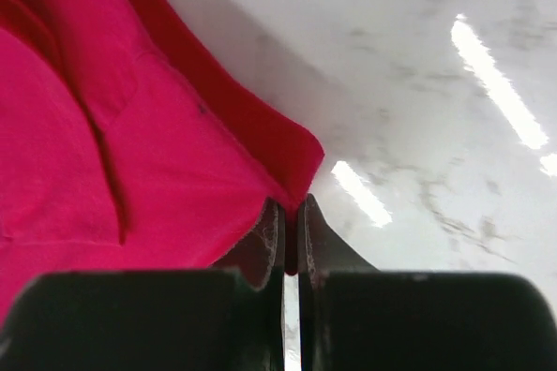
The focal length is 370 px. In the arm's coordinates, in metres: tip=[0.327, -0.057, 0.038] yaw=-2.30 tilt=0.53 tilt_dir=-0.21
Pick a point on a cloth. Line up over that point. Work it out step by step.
Cloth: at (143, 161)
Spot straight below the gripper: (301, 186)
Offset right in the picture ≈ -0.088 m
Offset up in the picture ≈ -0.002 m
Picture right, in the arm's axes = (cos(yaw), sin(yaw)) = (cos(-2.30), sin(-2.30)) = (-0.666, -0.746)
Picture up, in the arm's axes = (-sin(yaw), cos(yaw)) = (0.746, -0.666)
Move = offset right × picture right + offset up × picture up = -0.088 × (-0.666, -0.746) + (-0.002) × (0.746, -0.666) = (0.057, 0.067) m
New position = tip + move = (0.327, -0.057) + (0.057, 0.067) = (0.384, 0.010) m
Distance to move = √(0.057² + 0.067²) = 0.088 m
Lined up before moving (within 0.02 m)? 0.088 ≥ 0.02, so no
